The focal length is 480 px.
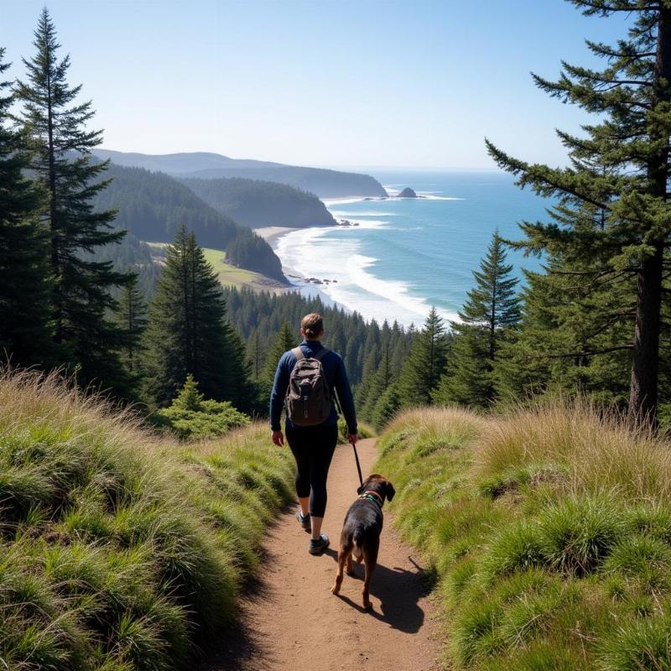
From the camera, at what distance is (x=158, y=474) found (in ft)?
14.4

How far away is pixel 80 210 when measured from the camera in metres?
19.4

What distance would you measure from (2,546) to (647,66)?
11.3m

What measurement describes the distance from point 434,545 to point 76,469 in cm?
342

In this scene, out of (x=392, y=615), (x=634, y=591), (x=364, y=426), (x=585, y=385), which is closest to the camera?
(x=634, y=591)

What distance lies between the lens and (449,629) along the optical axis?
3664 millimetres

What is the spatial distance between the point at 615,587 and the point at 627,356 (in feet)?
34.0

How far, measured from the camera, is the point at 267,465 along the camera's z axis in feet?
26.1

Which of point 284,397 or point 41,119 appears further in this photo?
point 41,119

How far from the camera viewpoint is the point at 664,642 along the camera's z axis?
7.72ft

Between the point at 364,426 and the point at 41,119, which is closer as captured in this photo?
the point at 41,119

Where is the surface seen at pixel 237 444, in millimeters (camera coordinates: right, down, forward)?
(-1780, 1978, 8820)

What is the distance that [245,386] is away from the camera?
39156mm

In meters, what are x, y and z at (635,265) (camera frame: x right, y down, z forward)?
(5.22, -1.22, 8.44)

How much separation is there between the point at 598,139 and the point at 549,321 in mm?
15453

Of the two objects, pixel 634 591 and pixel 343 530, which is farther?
pixel 343 530

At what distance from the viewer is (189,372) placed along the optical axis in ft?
105

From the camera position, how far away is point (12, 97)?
16.7 meters

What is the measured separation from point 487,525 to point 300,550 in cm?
238

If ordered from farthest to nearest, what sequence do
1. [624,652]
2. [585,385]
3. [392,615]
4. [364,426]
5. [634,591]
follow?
1. [364,426]
2. [585,385]
3. [392,615]
4. [634,591]
5. [624,652]

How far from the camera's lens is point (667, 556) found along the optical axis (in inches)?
123

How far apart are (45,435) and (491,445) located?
455cm

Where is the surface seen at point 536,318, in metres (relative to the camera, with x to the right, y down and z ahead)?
(9.98, -0.85, 24.06)
